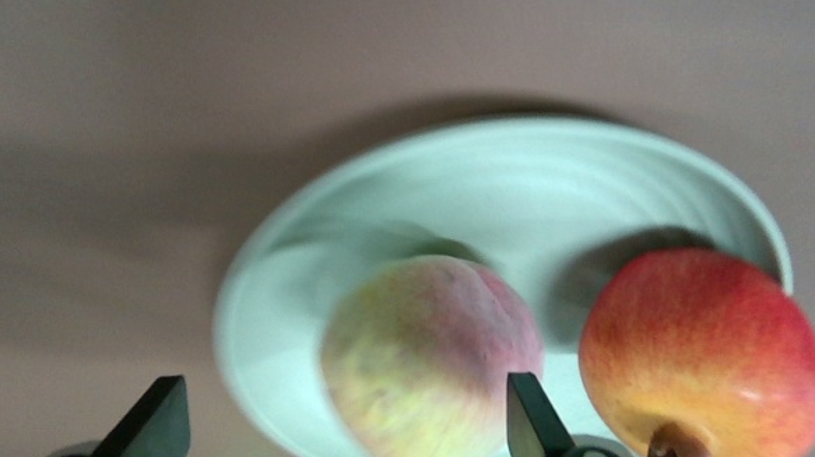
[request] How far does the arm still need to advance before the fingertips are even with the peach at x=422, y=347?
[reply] Around 0.006 meters.
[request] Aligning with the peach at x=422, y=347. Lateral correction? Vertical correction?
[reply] Right: 0.023 meters; up: 0.009 meters.
